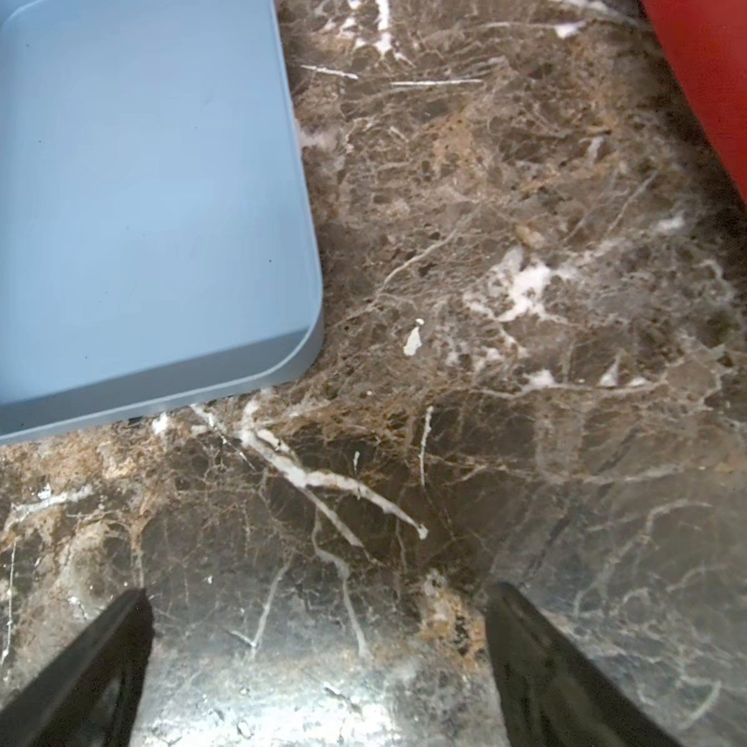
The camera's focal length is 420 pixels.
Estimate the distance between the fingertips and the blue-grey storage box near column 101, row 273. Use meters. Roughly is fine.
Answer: 0.18 meters
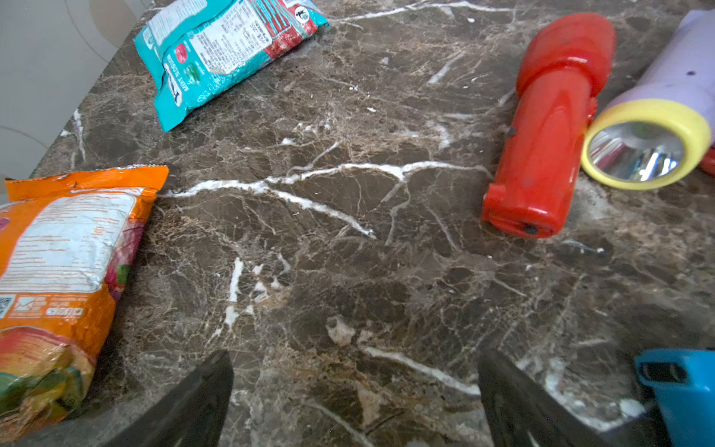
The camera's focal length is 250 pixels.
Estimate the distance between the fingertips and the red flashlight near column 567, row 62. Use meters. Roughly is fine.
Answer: 0.18 meters
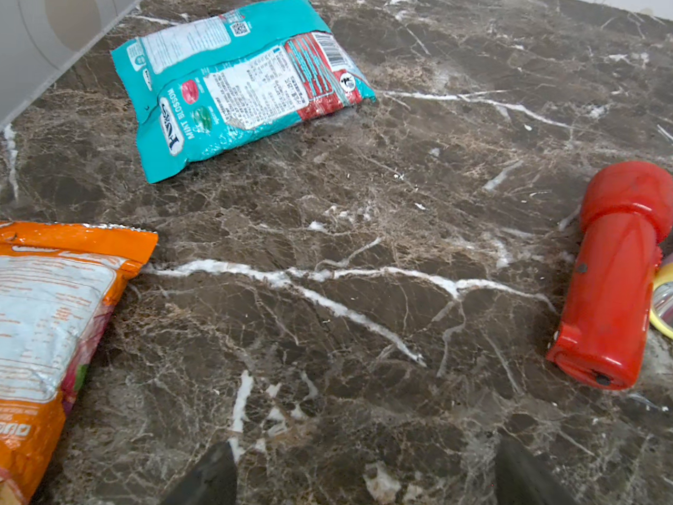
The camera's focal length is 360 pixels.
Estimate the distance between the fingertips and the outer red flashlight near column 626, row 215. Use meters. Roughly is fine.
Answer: 0.19 meters
